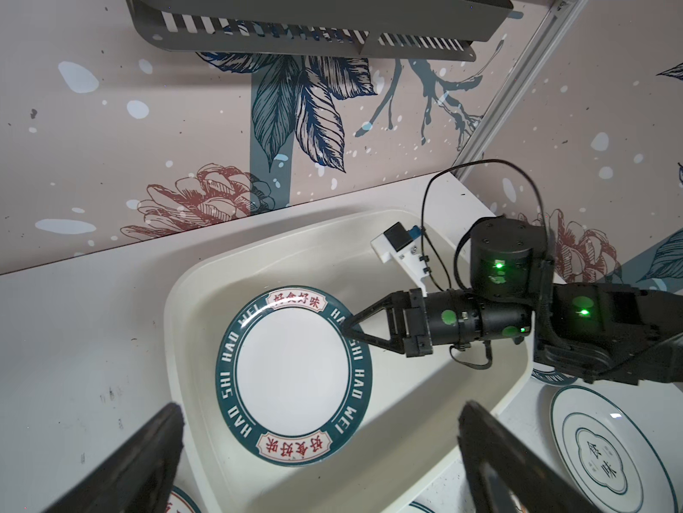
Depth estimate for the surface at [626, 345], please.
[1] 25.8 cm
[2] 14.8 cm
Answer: [1]
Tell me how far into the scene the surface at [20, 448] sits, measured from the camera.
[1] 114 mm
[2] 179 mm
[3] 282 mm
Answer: [3]
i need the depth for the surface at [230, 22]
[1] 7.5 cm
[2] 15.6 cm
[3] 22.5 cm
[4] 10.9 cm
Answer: [3]
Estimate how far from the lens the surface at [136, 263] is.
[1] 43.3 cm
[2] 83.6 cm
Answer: [1]
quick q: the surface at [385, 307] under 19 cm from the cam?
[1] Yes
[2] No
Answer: [2]
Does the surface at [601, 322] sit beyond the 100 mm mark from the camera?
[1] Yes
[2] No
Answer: [1]
